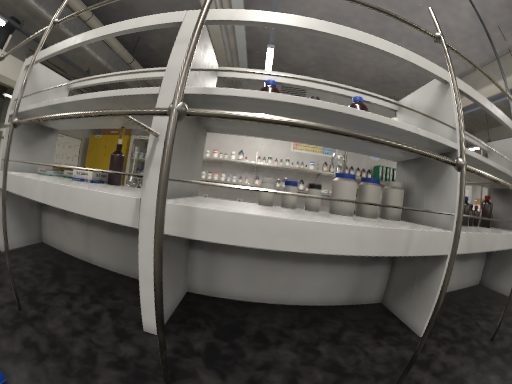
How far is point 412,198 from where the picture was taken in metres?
0.598

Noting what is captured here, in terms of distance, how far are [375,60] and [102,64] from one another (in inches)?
150.72

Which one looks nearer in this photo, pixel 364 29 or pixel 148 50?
pixel 364 29

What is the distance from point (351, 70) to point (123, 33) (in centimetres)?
350.5

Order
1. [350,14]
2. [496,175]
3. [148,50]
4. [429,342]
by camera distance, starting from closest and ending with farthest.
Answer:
1. [429,342]
2. [496,175]
3. [350,14]
4. [148,50]

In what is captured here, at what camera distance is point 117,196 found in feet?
1.284

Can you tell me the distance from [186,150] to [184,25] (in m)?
0.327

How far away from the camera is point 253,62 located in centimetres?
317.2

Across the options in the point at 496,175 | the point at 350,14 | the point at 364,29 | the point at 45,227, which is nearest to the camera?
the point at 496,175

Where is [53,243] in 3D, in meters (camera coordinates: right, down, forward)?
(-0.931, 0.237, 0.651)

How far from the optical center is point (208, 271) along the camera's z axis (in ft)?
2.145

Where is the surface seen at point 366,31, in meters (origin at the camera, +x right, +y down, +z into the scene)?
(1.381, -2.007, 1.896)

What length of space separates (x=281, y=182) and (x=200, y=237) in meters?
3.042

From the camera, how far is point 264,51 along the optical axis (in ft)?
9.235

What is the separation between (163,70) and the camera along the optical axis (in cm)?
39.3

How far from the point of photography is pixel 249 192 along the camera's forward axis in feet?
11.096

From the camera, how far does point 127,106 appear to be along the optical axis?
0.463 metres

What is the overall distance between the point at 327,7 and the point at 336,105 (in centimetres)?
238.5

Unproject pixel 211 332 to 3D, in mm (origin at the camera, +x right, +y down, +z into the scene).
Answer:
(-114, 359, 458)

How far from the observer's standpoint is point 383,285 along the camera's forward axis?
2.154 feet

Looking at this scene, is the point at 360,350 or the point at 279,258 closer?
the point at 360,350

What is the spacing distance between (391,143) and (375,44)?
0.358 meters

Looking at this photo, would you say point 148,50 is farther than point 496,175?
Yes
